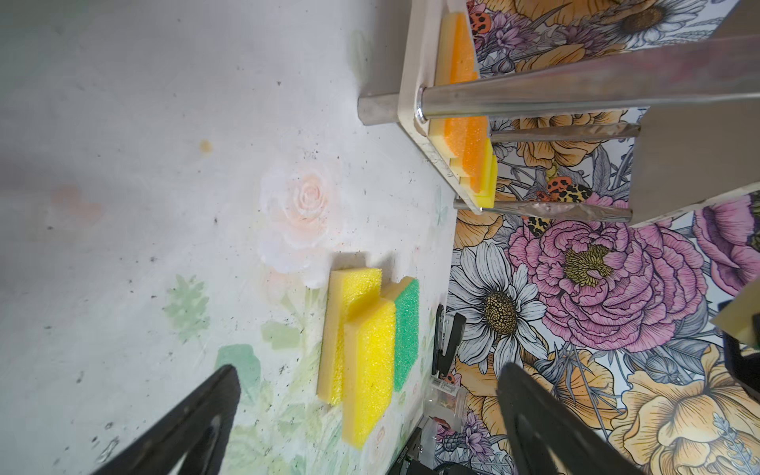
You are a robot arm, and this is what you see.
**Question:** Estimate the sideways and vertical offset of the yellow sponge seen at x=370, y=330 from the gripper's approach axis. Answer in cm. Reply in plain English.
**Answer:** The alignment correction needed for the yellow sponge seen at x=370, y=330 in the gripper's own frame is 0.1 cm left and 9.7 cm down.

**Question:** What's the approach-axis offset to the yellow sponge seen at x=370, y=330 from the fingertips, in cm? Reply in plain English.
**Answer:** The axial distance from the jaws to the yellow sponge seen at x=370, y=330 is 11.5 cm.

